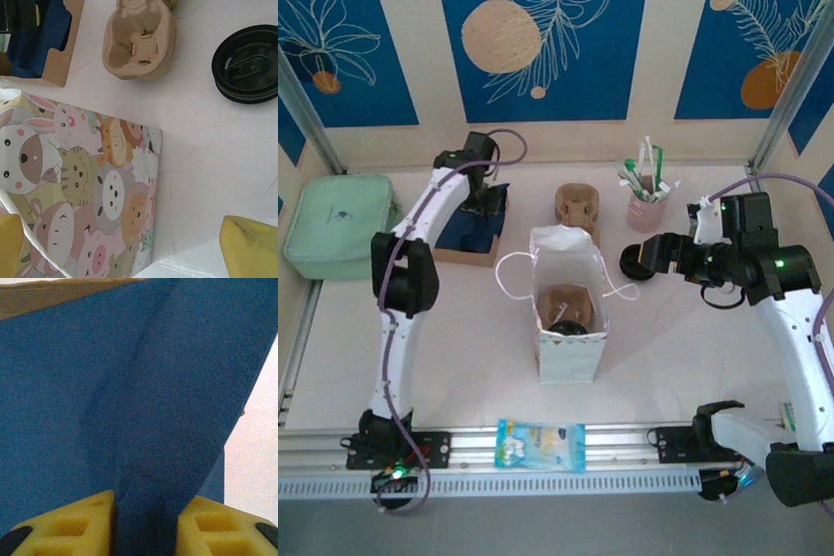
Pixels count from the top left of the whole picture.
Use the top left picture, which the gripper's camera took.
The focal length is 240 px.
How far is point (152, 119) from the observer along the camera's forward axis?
39.4 centimetres

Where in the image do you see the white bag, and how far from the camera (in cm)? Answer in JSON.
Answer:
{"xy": [82, 195], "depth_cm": 21.1}

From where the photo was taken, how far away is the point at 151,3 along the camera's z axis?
1.107ft

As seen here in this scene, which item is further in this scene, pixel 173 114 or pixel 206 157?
pixel 173 114

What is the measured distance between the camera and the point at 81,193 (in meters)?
0.210

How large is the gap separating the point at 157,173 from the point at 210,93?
13.7 centimetres

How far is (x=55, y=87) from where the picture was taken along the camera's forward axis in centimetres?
51.1

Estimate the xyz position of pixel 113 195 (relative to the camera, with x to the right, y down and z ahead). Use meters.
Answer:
(-0.027, 0.058, 0.251)

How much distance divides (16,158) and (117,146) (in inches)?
4.87

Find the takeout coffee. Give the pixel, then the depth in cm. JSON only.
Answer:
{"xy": [256, 62], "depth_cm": 30.4}

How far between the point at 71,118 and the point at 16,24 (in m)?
0.285

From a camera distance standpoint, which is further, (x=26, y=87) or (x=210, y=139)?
(x=26, y=87)

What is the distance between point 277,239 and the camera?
75mm

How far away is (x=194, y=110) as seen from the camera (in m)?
0.364

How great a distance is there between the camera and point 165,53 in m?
0.317

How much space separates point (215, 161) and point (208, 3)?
235 mm

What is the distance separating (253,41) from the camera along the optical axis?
306mm

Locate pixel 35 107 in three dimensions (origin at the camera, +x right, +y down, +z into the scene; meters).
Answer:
(-0.079, -0.024, 0.180)

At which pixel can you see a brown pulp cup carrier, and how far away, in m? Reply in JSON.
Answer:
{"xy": [139, 34], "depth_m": 0.381}

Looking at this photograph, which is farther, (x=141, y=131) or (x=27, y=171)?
(x=141, y=131)
